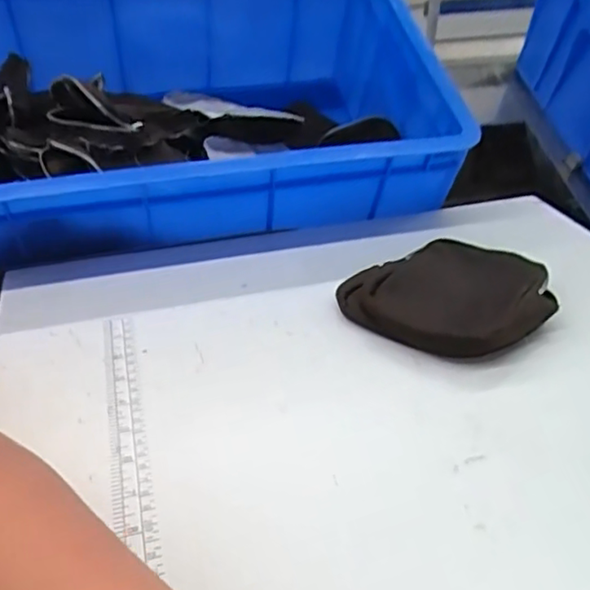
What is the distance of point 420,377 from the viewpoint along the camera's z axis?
1.375 feet

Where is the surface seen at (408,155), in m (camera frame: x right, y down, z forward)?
(0.106, -0.130, 0.584)

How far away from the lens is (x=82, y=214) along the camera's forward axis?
534 millimetres

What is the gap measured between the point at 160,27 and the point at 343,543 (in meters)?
0.70

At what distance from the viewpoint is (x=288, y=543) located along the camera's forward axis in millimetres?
318

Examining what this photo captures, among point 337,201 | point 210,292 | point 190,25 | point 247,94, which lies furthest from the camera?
point 247,94

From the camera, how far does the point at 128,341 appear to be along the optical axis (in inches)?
17.94

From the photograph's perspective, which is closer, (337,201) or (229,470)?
(229,470)

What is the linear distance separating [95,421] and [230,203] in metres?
0.25

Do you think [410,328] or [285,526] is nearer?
[285,526]

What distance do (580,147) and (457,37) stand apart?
322 mm

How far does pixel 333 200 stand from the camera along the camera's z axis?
60.5cm

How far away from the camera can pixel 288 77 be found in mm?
900

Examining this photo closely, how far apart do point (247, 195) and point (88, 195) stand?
13.6cm

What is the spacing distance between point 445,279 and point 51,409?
29.5 centimetres

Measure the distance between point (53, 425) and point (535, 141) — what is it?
2.627 ft

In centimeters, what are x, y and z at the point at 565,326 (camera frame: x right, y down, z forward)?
(20.1, 2.3, 46.6)

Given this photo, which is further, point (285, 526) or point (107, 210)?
point (107, 210)

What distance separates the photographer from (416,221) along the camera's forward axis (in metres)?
0.63

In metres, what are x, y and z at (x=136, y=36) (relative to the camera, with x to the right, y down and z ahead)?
(-0.204, -0.332, 0.803)

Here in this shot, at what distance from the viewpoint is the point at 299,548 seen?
315mm

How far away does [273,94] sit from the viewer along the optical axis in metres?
0.92

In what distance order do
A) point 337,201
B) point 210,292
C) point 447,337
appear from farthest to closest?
point 337,201
point 210,292
point 447,337
